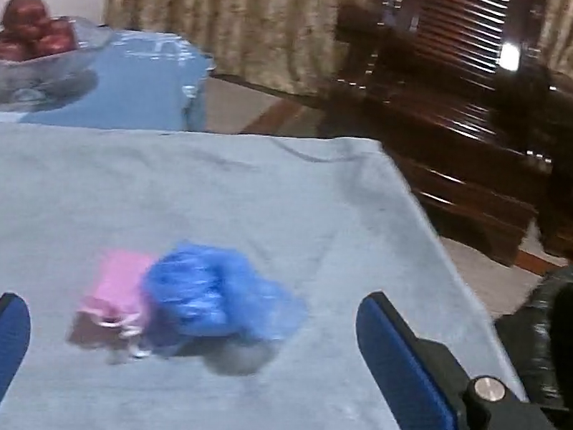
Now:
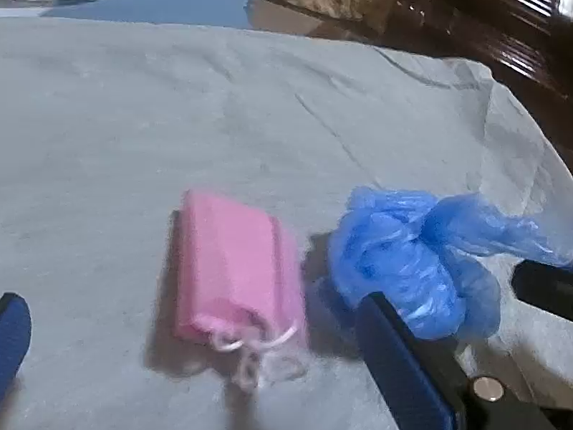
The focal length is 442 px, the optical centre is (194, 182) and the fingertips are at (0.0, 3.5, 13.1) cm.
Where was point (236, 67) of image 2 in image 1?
[156, 161]
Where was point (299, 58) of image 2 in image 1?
[204, 151]
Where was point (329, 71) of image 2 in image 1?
[227, 159]
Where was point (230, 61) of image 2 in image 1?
[153, 157]
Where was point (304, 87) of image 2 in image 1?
[205, 172]
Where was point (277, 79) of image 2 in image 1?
[186, 168]
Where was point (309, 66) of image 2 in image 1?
[211, 156]
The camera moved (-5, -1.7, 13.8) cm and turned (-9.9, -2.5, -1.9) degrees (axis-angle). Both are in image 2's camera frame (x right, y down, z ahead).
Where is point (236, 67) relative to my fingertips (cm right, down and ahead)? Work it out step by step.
Same point in image 1: (156, 161)
Lens distortion: small
Corrected for the turn = (156, 161) rotated by (9.9, 2.5, 1.9) degrees = (177, 82)
Shift in x = 177 - 236 = -59 px
Pixels from centre = 177 - 194 = -17 px
Depth = (focal length * move right - pixels from centre * move ahead) / shift = (442 * (-5) - (-17) * 13.8) / (-59) = (-2210 - (-234.6)) / (-59) = -1975.4 / (-59) = 33.5 cm
Right of the camera ~ 3.2 cm
Down from the camera ~ -9.0 cm
From the fingertips = (right, down, depth) - fingertips = (3.2, -9.0, 33.5) - (0.0, 3.5, 13.1) = (3.2, -12.5, 20.4) cm
Between the fingers? no
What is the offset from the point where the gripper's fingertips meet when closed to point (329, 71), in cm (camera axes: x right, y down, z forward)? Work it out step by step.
Same point in image 1: (227, 159)
Lens distortion: too large to triangulate
Estimated depth ~ 33.9 cm
Right of the camera ~ 11.0 cm
Down from the camera ~ -9.0 cm
From the fingertips = (right, down, depth) - fingertips = (11.0, -9.0, 33.9) - (0.0, 3.5, 13.1) = (11.0, -12.5, 20.8) cm
Between the fingers? no
